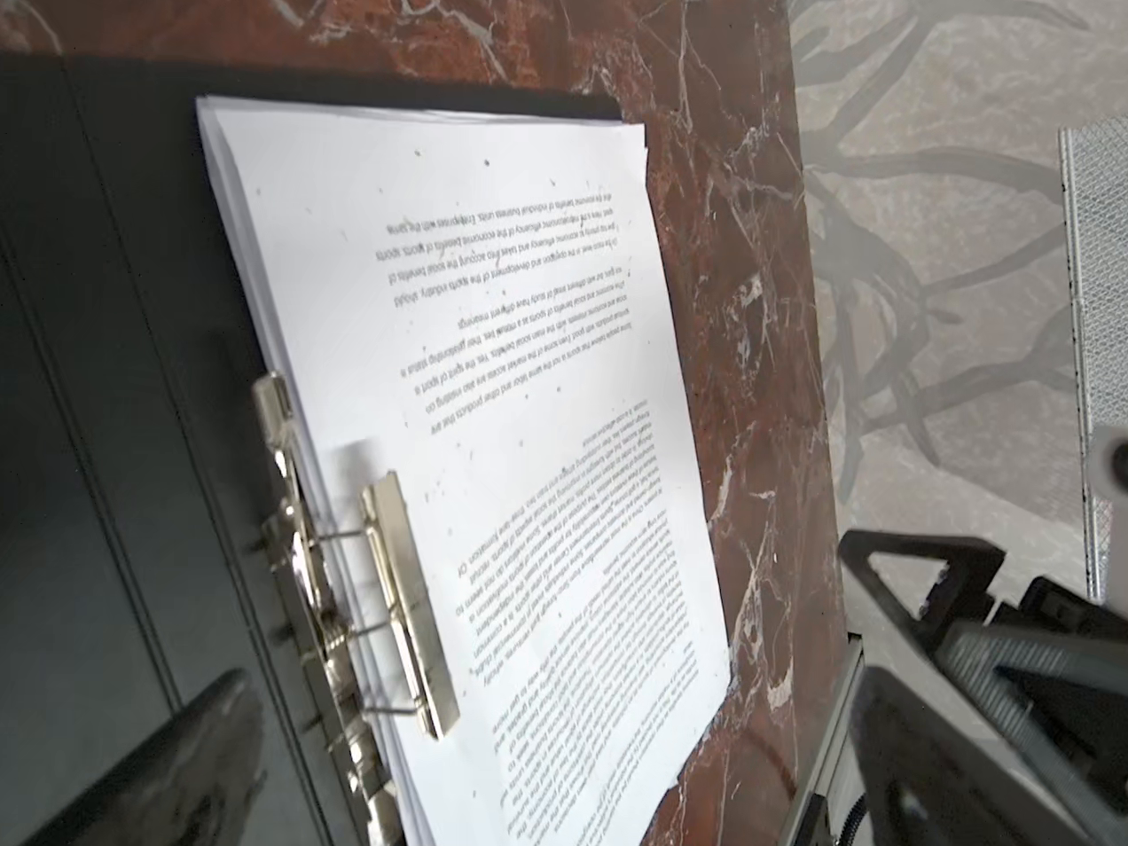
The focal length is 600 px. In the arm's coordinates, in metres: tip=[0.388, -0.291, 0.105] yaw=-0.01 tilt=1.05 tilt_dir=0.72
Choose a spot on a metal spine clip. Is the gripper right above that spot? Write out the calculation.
Metal spine clip: at (293, 541)
Going straight down, the gripper lands at: (263, 614)
Gap right in the picture ≈ 0.007 m
Gap up in the picture ≈ 0.016 m
Picture right, in the arm's axes = (cos(yaw), sin(yaw)) = (cos(-0.01), sin(-0.01)) = (1.000, -0.010)
Picture up, in the arm's axes = (-sin(yaw), cos(yaw)) = (0.010, 1.000)
Move = gap right × picture right + gap up × picture up = 0.007 × (1.000, -0.010) + 0.016 × (0.010, 1.000) = (0.007, 0.016) m
Goal = tip + move = (0.388, -0.291) + (0.007, 0.016) = (0.395, -0.275) m
Length of the move = √(0.007² + 0.016²) = 0.017 m
Lined up (within 0.02 m)? 0.017 < 0.02, so yes
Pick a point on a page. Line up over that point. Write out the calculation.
Page: at (459, 260)
Going straight down, the gripper lands at: (263, 614)
Gap right in the picture ≈ 0.062 m
Gap up in the picture ≈ 0.100 m
Picture right, in the arm's axes = (cos(yaw), sin(yaw)) = (cos(-0.01), sin(-0.01)) = (1.000, -0.010)
Picture up, in the arm's axes = (-sin(yaw), cos(yaw)) = (0.010, 1.000)
Move = gap right × picture right + gap up × picture up = 0.062 × (1.000, -0.010) + 0.100 × (0.010, 1.000) = (0.063, 0.099) m
Goal = tip + move = (0.388, -0.291) + (0.063, 0.099) = (0.451, -0.192) m
Length of the move = √(0.063² + 0.099²) = 0.117 m
Lined up to begin with (within 0.02 m)? 0.117 ≥ 0.02, so no
